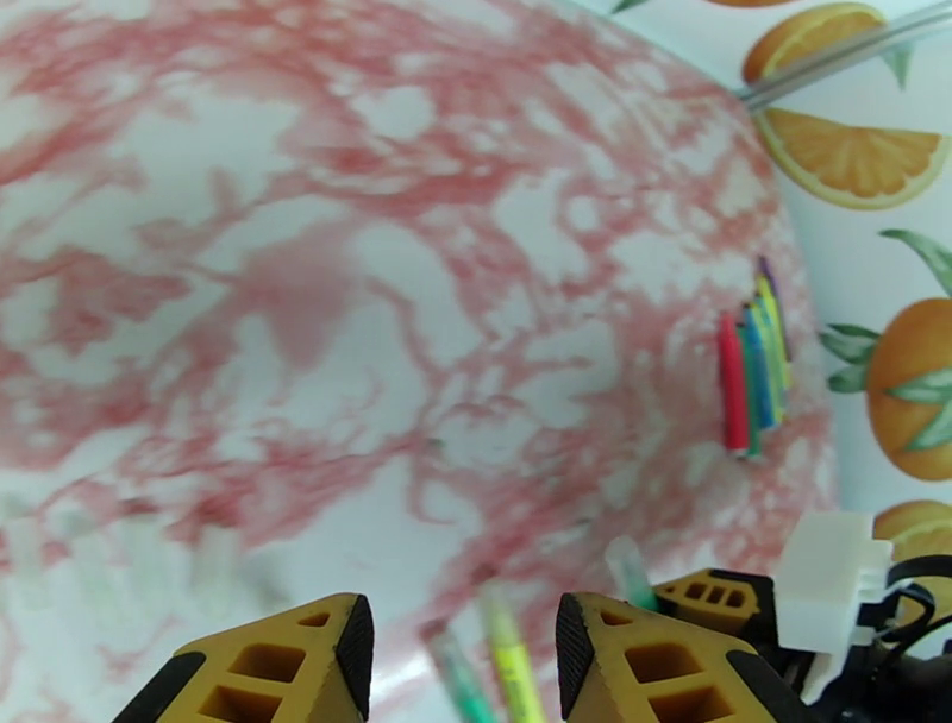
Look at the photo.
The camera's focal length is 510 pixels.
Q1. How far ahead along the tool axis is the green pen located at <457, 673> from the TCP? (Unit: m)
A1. Roughly 0.059 m ahead of the tips.

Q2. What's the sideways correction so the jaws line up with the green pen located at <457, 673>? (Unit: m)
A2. For the green pen located at <457, 673>: 0.005 m to the left.

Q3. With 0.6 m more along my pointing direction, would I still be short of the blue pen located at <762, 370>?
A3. Nope

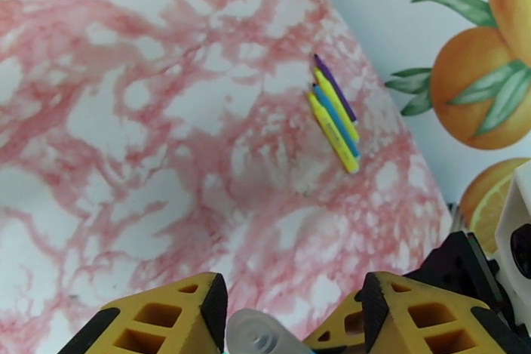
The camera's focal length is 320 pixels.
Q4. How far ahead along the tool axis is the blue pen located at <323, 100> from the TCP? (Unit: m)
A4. Roughly 0.347 m ahead of the tips.

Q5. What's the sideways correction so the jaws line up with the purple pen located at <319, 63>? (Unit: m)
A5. For the purple pen located at <319, 63>: 0.037 m to the right.

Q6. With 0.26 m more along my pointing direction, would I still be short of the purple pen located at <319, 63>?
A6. Yep

